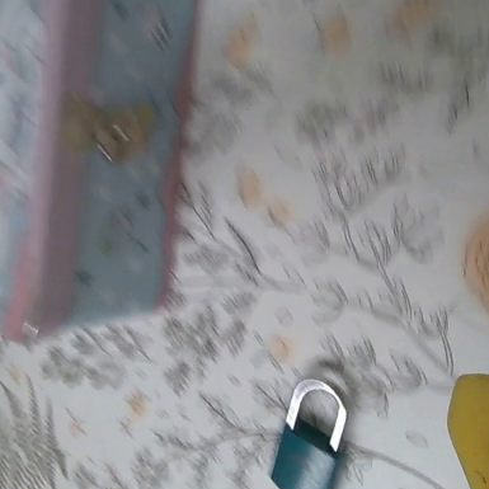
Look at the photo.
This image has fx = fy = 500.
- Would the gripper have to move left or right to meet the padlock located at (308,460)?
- Right.
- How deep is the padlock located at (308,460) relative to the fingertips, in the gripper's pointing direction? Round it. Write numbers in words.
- Five centimetres.
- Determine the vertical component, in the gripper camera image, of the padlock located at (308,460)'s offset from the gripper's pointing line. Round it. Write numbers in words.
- Nine centimetres down.
